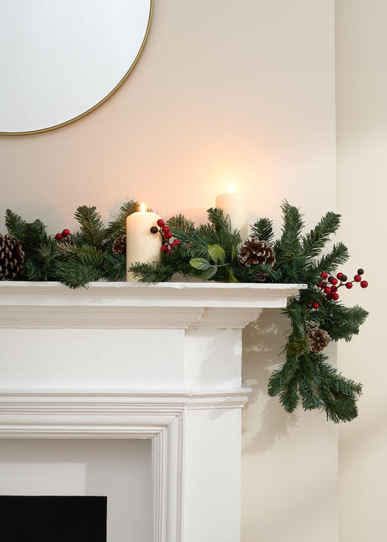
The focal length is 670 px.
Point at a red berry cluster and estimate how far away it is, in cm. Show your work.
Location: (335, 285)
Endpoints: (318, 287), (366, 281)
Apparent size = √((366 − 318)² + (287 − 281)²) = 48 px
Actual size ≈ 9.8 cm
Depth = focal length × actual size ÷ apparent size = 670 × 9.8 ÷ 48 = 136.8 cm
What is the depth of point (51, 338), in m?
1.368
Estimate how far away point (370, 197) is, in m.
1.653
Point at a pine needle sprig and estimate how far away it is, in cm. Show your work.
Location: (289, 232)
Endpoints: (286, 257), (293, 206)
Apparent size = √((293 − 286)² + (257 − 206)²) = 51 px
Actual size ≈ 10.4 cm
Depth = focal length × actual size ÷ apparent size = 670 × 10.4 ÷ 51 = 136.6 cm
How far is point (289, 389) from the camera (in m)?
1.376
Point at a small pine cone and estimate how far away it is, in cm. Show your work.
Location: (255, 252)
Endpoints: (237, 250), (275, 256)
Apparent size = √((275 − 237)² + (256 − 250)²) = 38 px
Actual size ≈ 7.3 cm
Depth = focal length × actual size ÷ apparent size = 670 × 7.3 ÷ 38 = 128.7 cm
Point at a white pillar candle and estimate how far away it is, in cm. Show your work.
Location: (142, 239)
Endpoints: (134, 281), (144, 205)
Apparent size = √((144 − 134)² + (281 − 205)²) = 77 px
Actual size ≈ 14.8 cm
Depth = focal length × actual size ÷ apparent size = 670 × 14.8 ÷ 77 = 128.8 cm
